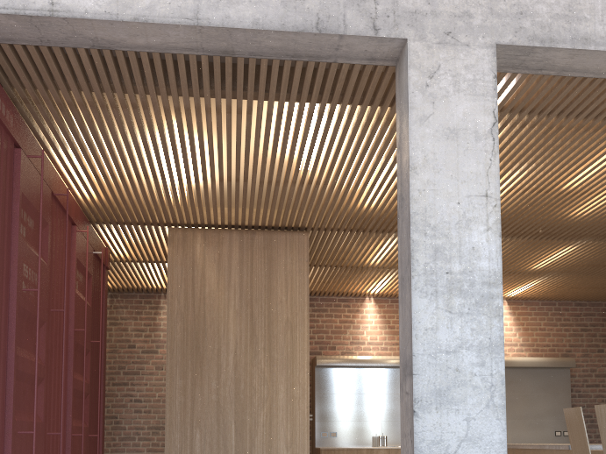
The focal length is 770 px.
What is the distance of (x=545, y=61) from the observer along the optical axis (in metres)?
4.90

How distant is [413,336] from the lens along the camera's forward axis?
4185mm

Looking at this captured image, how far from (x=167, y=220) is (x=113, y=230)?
84 centimetres

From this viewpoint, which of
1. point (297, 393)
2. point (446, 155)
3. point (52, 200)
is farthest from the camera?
point (297, 393)

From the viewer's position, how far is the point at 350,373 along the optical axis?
11.5 m

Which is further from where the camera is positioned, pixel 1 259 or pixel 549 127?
pixel 549 127

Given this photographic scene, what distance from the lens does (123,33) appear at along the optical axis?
4649 mm

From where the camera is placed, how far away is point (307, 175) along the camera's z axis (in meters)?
7.59

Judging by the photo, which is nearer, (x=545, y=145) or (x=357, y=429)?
(x=545, y=145)

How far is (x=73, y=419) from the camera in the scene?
22.9 ft

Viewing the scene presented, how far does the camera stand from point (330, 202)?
25.4 feet

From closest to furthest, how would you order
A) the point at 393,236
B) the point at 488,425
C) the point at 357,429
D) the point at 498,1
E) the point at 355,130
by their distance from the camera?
the point at 488,425, the point at 498,1, the point at 355,130, the point at 393,236, the point at 357,429

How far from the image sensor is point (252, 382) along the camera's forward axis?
7.87 m

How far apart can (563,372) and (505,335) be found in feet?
3.59

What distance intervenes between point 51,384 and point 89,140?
1.98 meters

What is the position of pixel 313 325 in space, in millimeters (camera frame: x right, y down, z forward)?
(163, 1547, 12103)

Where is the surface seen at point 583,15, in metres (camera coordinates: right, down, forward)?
(1.67, -1.24, 4.81)

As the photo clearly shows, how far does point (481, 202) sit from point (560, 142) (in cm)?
203

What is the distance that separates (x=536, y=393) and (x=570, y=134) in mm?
6806

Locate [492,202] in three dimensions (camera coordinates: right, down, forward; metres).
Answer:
(1.08, -0.14, 4.44)

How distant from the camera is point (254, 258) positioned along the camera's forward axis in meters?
8.23

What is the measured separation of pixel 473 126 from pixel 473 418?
1.67m

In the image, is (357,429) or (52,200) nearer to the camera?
(52,200)
